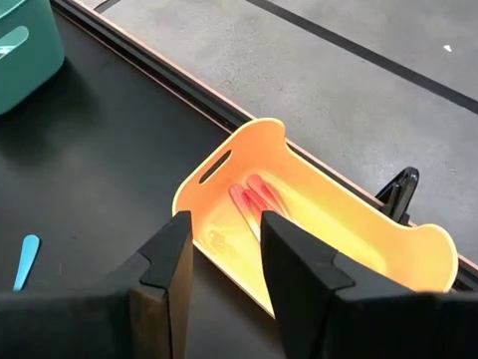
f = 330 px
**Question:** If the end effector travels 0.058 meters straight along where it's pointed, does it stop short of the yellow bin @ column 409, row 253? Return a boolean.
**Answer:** True

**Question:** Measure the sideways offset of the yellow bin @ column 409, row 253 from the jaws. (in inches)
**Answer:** right 6.9

